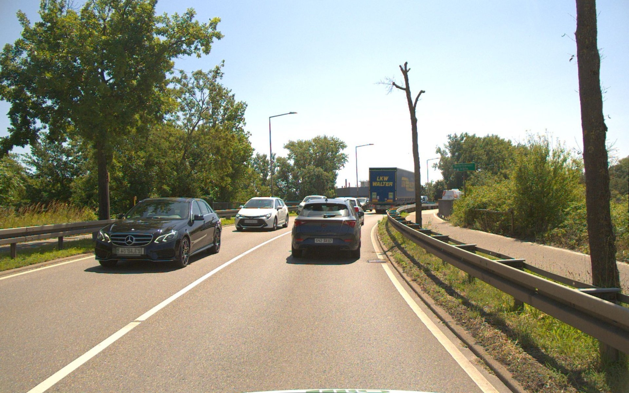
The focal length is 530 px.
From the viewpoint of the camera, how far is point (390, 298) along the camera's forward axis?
7.98m

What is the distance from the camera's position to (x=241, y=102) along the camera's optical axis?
1613 inches

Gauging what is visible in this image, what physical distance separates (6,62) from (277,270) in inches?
412

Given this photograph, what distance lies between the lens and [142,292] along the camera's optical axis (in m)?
8.40

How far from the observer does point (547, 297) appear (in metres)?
4.84

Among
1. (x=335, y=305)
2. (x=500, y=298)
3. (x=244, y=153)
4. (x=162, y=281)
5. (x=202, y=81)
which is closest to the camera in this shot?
(x=500, y=298)

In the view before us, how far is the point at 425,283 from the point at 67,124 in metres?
14.7

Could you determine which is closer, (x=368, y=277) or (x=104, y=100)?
(x=368, y=277)

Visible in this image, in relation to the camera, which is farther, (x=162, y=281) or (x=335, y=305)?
(x=162, y=281)

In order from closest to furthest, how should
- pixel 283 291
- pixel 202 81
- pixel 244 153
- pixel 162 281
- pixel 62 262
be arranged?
pixel 283 291
pixel 162 281
pixel 62 262
pixel 202 81
pixel 244 153

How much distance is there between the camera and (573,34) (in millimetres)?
5566

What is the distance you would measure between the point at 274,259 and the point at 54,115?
1016 cm

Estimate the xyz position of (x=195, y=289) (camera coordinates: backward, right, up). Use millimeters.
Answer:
(-8907, -2088, -1538)

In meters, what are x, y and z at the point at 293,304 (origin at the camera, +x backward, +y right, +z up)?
(-7.59, -0.38, -1.52)

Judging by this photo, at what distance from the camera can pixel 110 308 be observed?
23.8ft

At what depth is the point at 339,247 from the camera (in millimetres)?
12231

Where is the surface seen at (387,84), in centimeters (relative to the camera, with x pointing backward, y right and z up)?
(-1737, 222, 342)

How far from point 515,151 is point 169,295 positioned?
469 inches

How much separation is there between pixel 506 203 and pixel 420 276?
8.69 meters

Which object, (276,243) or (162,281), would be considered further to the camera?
(276,243)

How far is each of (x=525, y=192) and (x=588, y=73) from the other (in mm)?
10551

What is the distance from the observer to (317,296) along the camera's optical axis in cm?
815

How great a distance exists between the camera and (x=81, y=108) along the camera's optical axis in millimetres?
16162
